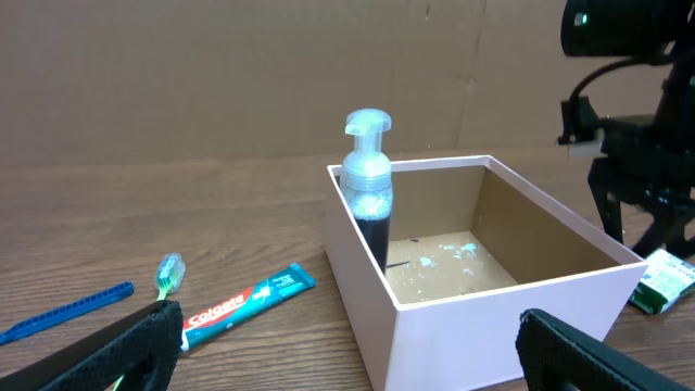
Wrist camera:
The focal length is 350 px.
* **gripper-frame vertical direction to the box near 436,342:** down
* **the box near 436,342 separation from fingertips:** 14.3 cm
